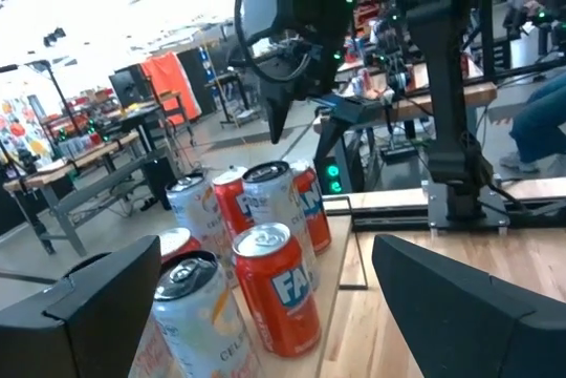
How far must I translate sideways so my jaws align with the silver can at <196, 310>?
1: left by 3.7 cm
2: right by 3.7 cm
1
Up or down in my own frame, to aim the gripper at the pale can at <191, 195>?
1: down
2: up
1
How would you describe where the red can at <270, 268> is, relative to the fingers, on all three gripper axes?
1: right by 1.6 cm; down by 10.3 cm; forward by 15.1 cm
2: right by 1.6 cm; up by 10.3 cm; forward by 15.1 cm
1
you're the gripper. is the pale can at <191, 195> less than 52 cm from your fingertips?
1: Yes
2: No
1
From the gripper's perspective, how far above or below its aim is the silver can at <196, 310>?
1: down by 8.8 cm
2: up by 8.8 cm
1
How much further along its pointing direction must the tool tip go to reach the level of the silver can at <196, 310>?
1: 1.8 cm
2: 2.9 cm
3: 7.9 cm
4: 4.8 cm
3
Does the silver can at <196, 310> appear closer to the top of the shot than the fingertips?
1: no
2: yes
1
